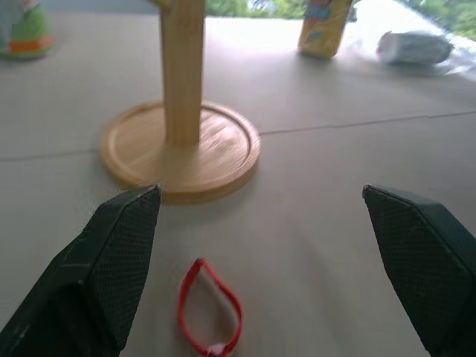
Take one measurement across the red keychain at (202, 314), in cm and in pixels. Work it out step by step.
Actual size: about 3.0 cm
Edge pixels: (182, 332), (231, 291)
Size in pixels = sqrt((231 - 182)^2 + (332 - 291)^2) = 64 px
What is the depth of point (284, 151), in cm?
26.7
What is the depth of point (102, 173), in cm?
21.5
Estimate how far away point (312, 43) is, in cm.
47.0
